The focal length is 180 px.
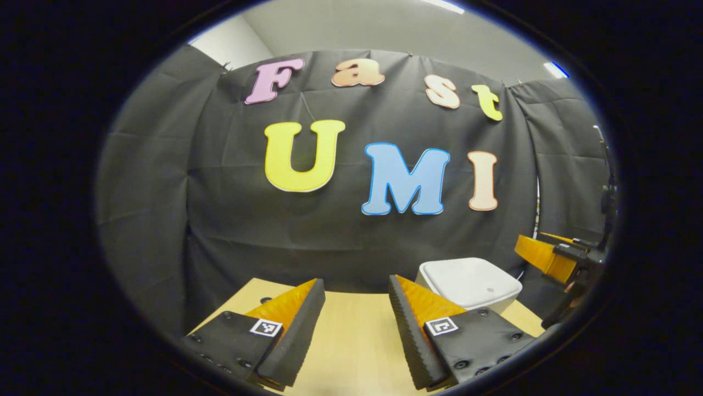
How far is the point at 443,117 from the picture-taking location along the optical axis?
530mm

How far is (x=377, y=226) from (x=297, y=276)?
425 mm

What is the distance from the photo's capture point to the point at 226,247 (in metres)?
0.675

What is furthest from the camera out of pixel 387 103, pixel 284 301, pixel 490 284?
pixel 387 103

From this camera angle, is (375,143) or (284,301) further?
(375,143)

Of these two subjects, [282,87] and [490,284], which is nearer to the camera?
[490,284]

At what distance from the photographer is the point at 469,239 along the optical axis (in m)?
0.564

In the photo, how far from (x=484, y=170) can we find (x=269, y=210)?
864mm

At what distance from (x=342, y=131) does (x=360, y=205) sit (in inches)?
12.04

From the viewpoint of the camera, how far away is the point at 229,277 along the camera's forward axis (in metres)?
0.700

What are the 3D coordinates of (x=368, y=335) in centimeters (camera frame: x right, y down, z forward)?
(5.1, 45.7, 39.0)

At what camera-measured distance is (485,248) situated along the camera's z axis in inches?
21.97

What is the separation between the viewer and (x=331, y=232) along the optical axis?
2.075 ft

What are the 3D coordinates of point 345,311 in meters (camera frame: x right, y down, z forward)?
(-0.025, 0.449, 0.532)

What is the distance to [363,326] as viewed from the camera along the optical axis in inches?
17.49

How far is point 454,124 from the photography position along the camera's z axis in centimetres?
52.9

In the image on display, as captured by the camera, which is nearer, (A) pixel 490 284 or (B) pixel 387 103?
(A) pixel 490 284

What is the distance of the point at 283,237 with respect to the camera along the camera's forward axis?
2.100 ft

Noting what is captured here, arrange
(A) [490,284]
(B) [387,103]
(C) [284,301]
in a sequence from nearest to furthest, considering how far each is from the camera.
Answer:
(C) [284,301]
(A) [490,284]
(B) [387,103]

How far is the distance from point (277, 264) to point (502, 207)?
100.3 cm

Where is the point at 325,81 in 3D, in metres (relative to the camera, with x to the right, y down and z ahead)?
(-0.104, -0.543, 0.524)

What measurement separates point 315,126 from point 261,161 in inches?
10.27

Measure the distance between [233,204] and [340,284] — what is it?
596 millimetres
